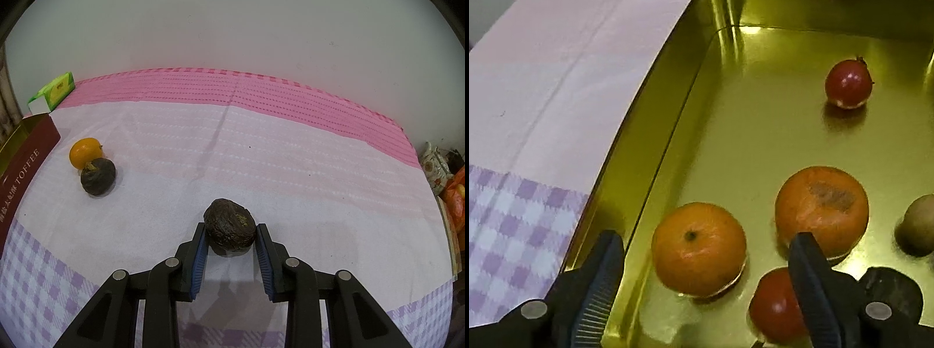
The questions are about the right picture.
**Before I pick it up, is the tangerine at pixel <698, 249> wider than 20mm?**
Yep

